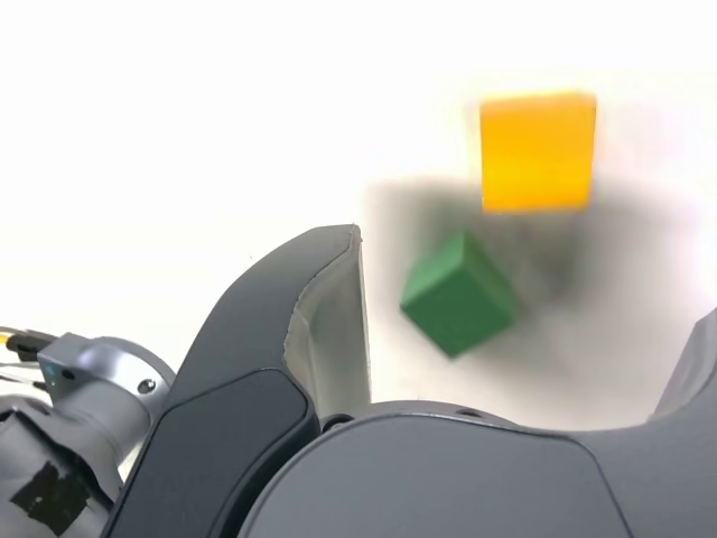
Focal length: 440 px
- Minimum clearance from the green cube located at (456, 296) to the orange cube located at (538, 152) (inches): 1.0
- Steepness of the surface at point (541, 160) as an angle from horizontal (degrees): 1
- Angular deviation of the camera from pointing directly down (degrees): 32
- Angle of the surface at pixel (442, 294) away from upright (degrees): 89
